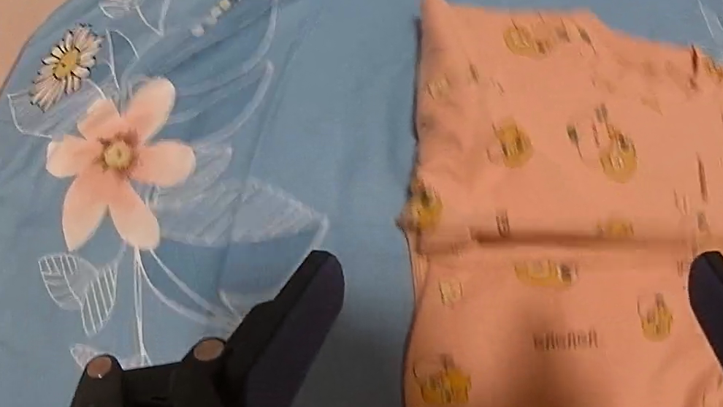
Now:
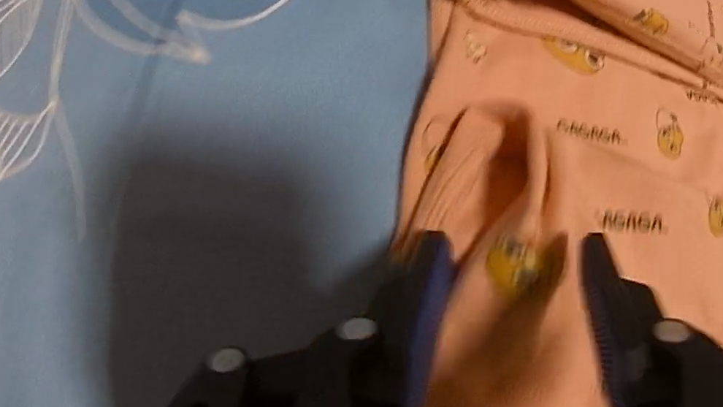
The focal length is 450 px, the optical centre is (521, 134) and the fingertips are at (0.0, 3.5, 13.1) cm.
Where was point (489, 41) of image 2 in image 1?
[463, 282]
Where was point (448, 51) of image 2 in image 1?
[426, 301]
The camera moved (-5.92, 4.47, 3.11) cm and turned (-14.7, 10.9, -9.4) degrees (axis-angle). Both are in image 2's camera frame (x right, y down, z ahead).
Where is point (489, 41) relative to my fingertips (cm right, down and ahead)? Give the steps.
Match in image 1: (463, 282)
Lens distortion: small
Corrected for the turn = (463, 282) rotated by (14.7, -10.9, 9.4) degrees = (363, 147)
Parallax in x = 363 - 489 = -126 px
Pixels from centre = 363 - 521 = -158 px
Depth = (focal length × move right - pixels from centre × move ahead) / parallax = (450 × (-5.92) - (-158) × 3.11) / (-126) = (-2664 - (-491.38)) / (-126) = -2172.62 / (-126) = 17.2 cm
Right of the camera = (x - centre x) × depth / focal length = (489 - 521) × 17.2 / 450 = -1.2 cm
Down from the camera = (y - centre y) × depth / focal length = (41 - 134) × 17.2 / 450 = -3.6 cm
Offset = (right, down, depth) - fingertips = (-1.2, -3.6, 17.2) - (0.0, 3.5, 13.1) = (-1.2, -7.1, 4.1) cm
Between the fingers? no
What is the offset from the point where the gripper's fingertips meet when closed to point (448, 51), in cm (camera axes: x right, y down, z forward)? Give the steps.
Match in image 1: (426, 301)
Lens distortion: small
Corrected for the turn = (426, 301) rotated by (14.7, -10.9, 9.4) degrees = (322, 161)
Parallax in x = 322 - 448 = -126 px
Pixels from centre = 322 - 521 = -199 px
Depth = (focal length × move right - pixels from centre × move ahead) / parallax = (450 × (-5.92) - (-199) × 3.11) / (-126) = (-2664 - (-618.89)) / (-126) = -2045.11 / (-126) = 16.2 cm
Right of the camera = (x - centre x) × depth / focal length = (448 - 521) × 16.2 / 450 = -2.6 cm
Down from the camera = (y - centre y) × depth / focal length = (51 - 134) × 16.2 / 450 = -3.0 cm
Offset = (right, down, depth) - fingertips = (-2.6, -3.0, 16.2) - (0.0, 3.5, 13.1) = (-2.6, -6.5, 3.1) cm
Between the fingers? no
